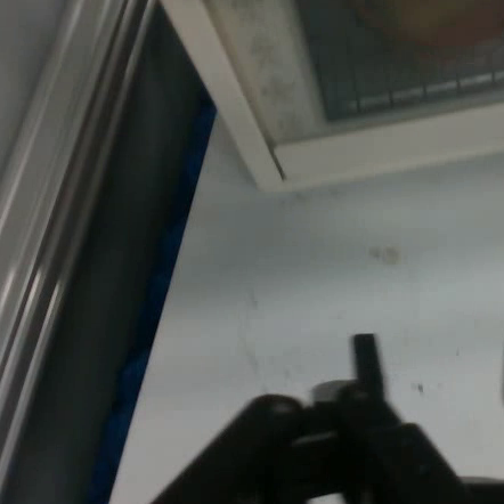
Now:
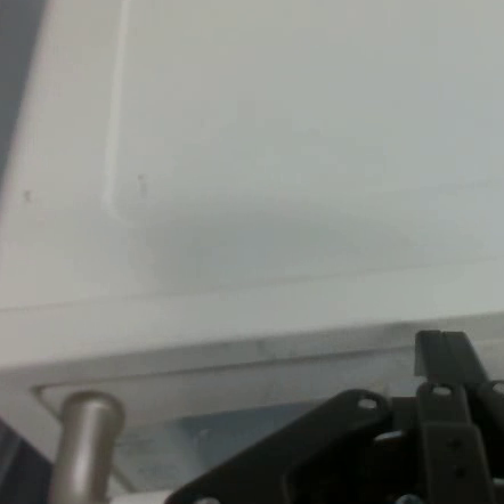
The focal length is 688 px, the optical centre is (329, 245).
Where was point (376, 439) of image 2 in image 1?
moved
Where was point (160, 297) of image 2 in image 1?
out of view
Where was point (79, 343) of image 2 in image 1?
out of view
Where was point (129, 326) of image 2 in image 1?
out of view
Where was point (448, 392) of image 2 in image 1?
on the gripper
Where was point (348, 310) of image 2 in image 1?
out of view
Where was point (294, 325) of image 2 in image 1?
out of view
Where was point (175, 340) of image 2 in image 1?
out of view
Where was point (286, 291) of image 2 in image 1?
out of view
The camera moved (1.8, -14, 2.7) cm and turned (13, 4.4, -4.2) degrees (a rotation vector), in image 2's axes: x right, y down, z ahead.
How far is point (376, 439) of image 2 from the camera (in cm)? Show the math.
Match in image 1: it moved, so can't triangulate
Depth: about 13.0 cm
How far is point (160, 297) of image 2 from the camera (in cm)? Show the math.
Match in image 1: out of view, so can't triangulate
Depth: about 23.9 cm
